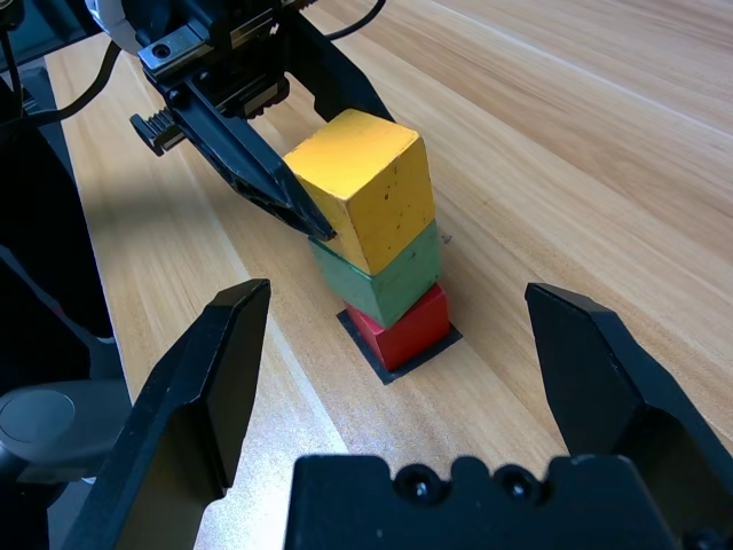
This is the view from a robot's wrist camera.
Prompt: Of the point at (694, 485) and the point at (557, 390), which lies nearer to the camera? Answer in a sentence.
Response: The point at (694, 485) is closest.

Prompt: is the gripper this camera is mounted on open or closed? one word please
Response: open

Prompt: The matte red cube at (407, 330) vs the small matte yellow cube at (363, 181): is the first one nearer the camera? (yes/no)
Response: no

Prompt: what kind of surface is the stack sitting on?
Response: a light wood-grain tabletop

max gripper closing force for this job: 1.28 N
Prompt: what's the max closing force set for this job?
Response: the max closing force is set to 1.28 N.

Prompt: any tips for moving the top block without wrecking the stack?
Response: grip it on opposite sides and lift it straight up slowly so the blocks below don't shift.

Prompt: Tell me the distance from the camera to the matte green cube at (383, 280). Tell me briefly.
Response: 196 millimetres from the camera.

Prompt: Give me the range from the camera to the point at (364, 146). Tell me briefly.
Response: Roughly 175 millimetres from the viewpoint.

